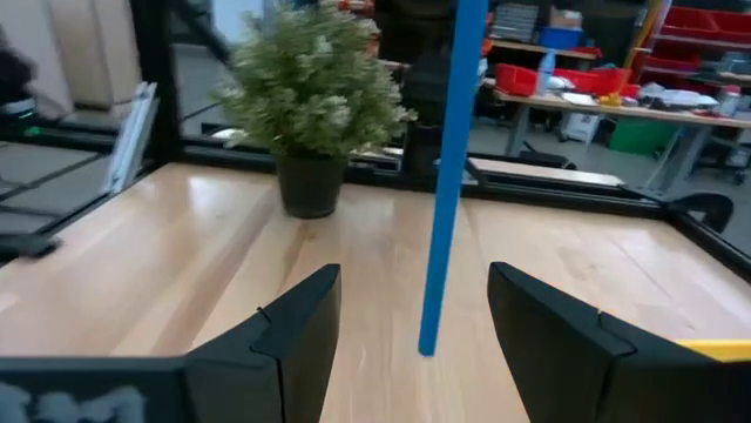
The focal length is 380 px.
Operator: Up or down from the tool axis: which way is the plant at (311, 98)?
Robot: up
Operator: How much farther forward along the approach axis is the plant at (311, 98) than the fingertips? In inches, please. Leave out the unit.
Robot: 10.2
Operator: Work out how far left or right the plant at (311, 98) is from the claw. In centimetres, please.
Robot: left by 7.1
